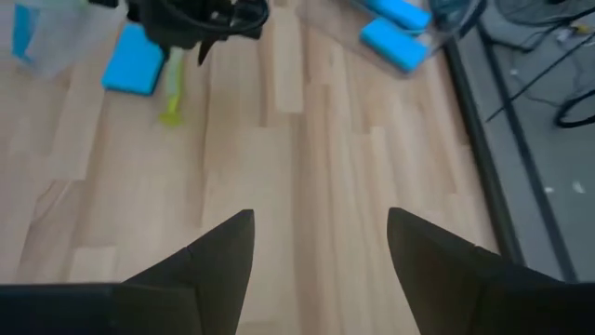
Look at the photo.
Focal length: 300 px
Input: how far up or down should you move the gripper, in its own frame, to line up on the blue sponge at (131, 74)? Answer in mm.
Output: 33 millimetres up.
Input: How far is the blue sponge at (131, 74) beyond where the jaws currently end, along the gripper axis? Answer in mm.
Output: ~327 millimetres.
Input: The gripper must shift which way to line up with the blue sponge at (131, 74), left or right?
Output: Left.
